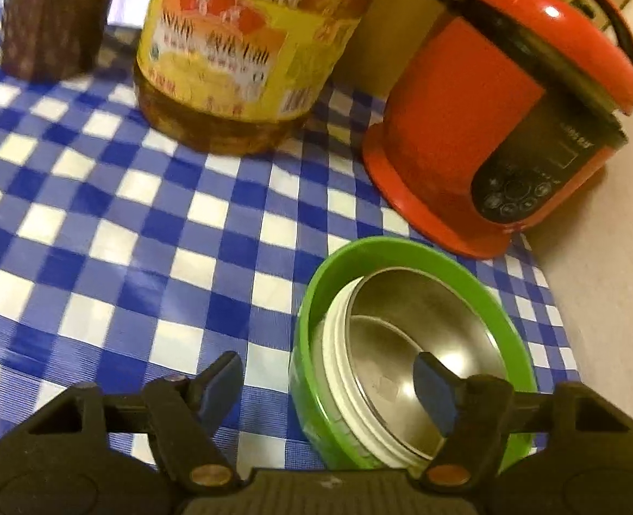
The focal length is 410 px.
the point at (240,408) or the point at (182,224) in front: The point at (240,408).
the point at (491,388)/the point at (165,2) closer to camera: The point at (491,388).
estimated 3D distance, the point at (182,224) to the point at (326,37): 168 millimetres.
shallower of the point at (326,37) and the point at (165,436): The point at (165,436).
sensor-to-point at (230,428) distance: 204 millimetres.
